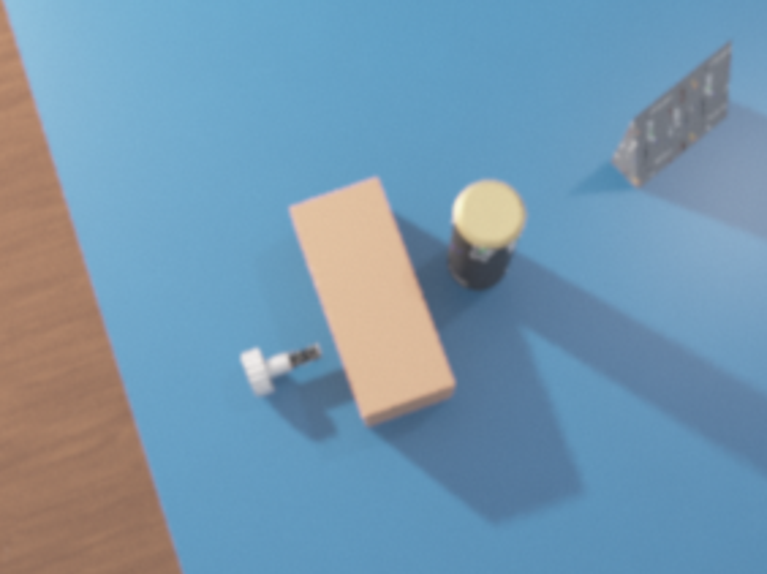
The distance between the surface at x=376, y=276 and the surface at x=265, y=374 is 12cm.
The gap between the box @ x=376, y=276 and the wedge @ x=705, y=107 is 21cm.
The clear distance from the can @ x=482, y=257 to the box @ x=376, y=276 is 4cm.
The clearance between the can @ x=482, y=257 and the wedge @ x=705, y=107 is 12cm.
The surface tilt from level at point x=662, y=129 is 69°.
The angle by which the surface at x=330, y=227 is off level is 0°.
